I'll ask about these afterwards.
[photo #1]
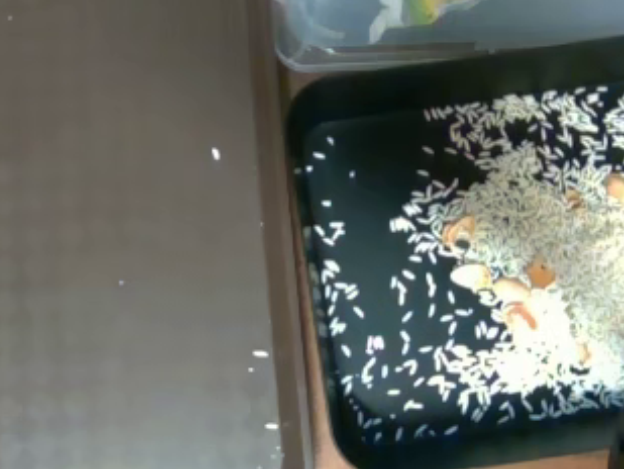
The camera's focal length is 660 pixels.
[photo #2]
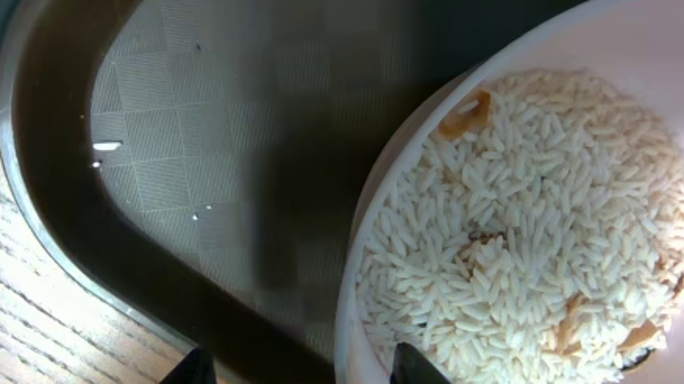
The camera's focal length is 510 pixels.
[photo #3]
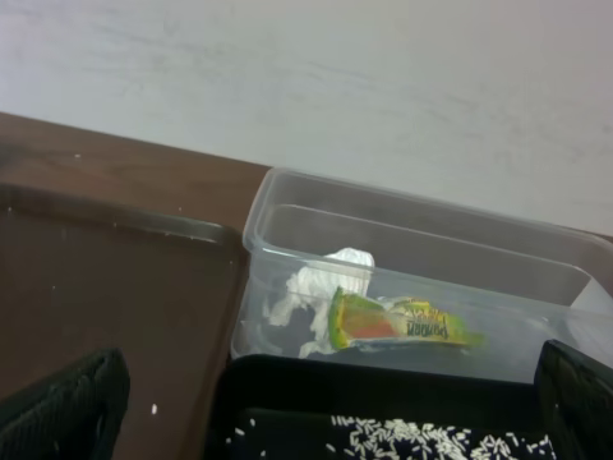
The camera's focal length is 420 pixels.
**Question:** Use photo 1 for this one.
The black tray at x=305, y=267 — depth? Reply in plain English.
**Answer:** It's 330 mm away.

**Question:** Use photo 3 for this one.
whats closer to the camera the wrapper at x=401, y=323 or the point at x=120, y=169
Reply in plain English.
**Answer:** The wrapper at x=401, y=323 is in front.

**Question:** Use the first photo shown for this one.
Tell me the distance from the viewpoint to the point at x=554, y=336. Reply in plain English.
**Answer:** It's about 335 mm away.

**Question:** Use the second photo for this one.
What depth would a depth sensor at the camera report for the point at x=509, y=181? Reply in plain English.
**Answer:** Estimated at 121 mm.

